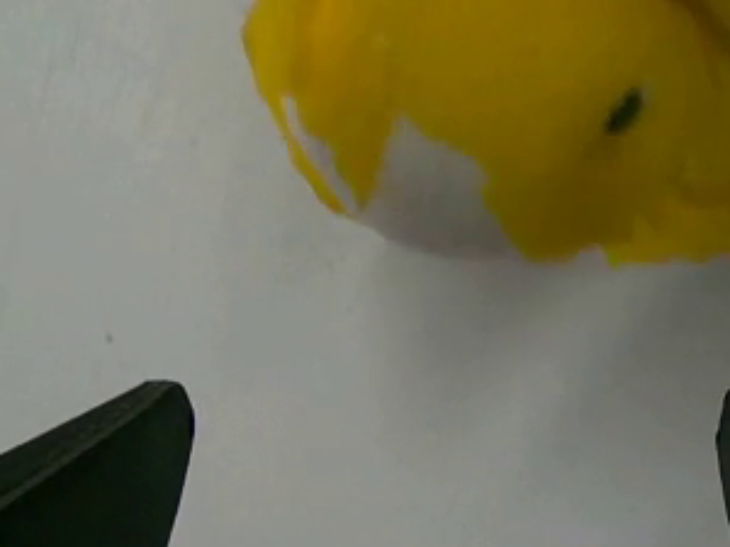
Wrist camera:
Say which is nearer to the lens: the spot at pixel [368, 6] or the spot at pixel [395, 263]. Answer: The spot at pixel [368, 6].
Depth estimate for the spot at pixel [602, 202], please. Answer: About 0.130 meters.
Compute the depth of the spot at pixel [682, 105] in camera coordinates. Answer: About 0.125 meters.
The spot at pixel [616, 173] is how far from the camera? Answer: About 0.127 meters.
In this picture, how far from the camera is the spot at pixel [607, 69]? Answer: About 0.116 meters.
